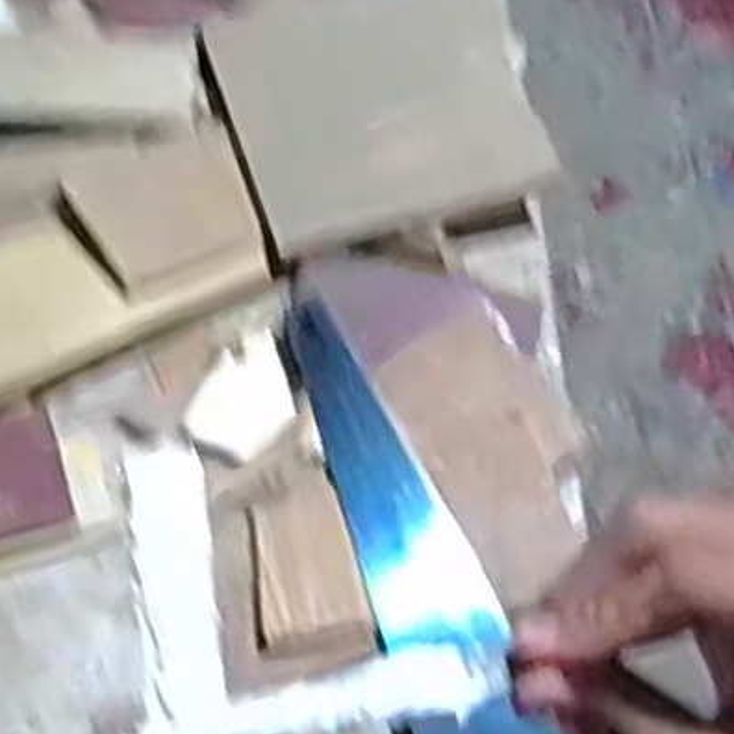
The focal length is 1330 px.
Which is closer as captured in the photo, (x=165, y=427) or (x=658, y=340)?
(x=165, y=427)

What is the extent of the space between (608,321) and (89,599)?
0.973 metres

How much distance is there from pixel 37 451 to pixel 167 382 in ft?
0.361

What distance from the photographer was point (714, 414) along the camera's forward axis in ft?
5.542

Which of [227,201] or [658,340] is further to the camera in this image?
[658,340]

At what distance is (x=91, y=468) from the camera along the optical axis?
95.9 cm

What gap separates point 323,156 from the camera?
45.38 inches

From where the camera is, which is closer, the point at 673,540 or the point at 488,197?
the point at 673,540

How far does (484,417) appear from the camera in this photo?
3.168ft

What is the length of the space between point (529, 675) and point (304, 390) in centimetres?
67.3

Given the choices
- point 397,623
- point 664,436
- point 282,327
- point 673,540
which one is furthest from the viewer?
point 664,436

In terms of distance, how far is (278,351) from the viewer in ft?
3.308

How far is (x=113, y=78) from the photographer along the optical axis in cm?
110.5

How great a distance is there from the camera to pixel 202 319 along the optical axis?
1.021m

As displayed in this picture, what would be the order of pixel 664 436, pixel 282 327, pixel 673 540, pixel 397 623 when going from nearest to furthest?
pixel 673 540 → pixel 397 623 → pixel 282 327 → pixel 664 436

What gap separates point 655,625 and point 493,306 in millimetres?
700

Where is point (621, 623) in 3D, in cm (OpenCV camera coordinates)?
(6.3, 6.3, 32.6)

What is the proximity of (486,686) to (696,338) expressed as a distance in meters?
1.448

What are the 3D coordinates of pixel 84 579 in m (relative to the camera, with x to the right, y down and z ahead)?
(-0.200, 0.150, 0.937)

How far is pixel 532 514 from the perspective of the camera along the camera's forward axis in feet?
3.089

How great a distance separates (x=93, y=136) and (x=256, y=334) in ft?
0.751

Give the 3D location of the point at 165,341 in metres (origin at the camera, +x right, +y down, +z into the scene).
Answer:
(-0.154, -0.019, 1.019)

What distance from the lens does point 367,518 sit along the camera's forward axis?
3.080ft
